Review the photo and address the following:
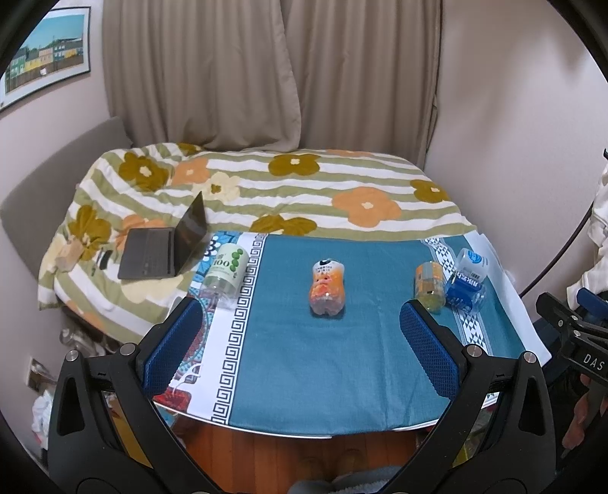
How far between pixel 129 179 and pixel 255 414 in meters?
1.15

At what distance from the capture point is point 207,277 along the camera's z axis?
1.212 feet

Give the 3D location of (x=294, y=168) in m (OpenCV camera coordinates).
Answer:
(-0.040, -0.322, 1.146)

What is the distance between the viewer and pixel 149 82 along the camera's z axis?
1.01 meters

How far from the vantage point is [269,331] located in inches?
14.11

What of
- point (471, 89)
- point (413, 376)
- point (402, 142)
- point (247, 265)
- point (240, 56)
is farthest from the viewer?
point (402, 142)

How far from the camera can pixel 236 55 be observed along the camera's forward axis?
3.337 ft

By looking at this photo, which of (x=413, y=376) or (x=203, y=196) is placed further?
(x=203, y=196)

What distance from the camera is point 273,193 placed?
39.87 inches

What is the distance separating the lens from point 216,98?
119.8 centimetres

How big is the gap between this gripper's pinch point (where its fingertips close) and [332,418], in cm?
25.6

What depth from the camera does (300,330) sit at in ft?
1.19

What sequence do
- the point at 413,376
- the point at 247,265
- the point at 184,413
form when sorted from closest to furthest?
the point at 184,413 < the point at 413,376 < the point at 247,265

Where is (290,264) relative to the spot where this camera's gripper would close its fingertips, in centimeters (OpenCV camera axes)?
(-2.3, 2.9, 34.2)

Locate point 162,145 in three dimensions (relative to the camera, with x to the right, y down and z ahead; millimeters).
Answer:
(-901, -562, 1245)

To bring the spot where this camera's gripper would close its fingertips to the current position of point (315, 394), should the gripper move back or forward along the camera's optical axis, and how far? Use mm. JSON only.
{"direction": "forward", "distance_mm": 149}

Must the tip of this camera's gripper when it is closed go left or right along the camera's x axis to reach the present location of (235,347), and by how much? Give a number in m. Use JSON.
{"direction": "left", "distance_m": 0.106}

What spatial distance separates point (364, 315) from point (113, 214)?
104.1 centimetres

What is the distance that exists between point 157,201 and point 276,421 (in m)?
1.03

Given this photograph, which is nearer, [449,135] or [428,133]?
[449,135]

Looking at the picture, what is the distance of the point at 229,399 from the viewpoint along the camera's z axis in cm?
26.4

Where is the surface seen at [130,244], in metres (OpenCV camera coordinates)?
(-0.639, 0.045, 0.701)

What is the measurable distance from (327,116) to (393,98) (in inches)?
18.09

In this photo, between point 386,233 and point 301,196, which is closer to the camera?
point 386,233

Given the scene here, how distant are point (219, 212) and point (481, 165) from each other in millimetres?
1254

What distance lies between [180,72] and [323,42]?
0.88m

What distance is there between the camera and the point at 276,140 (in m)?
1.37
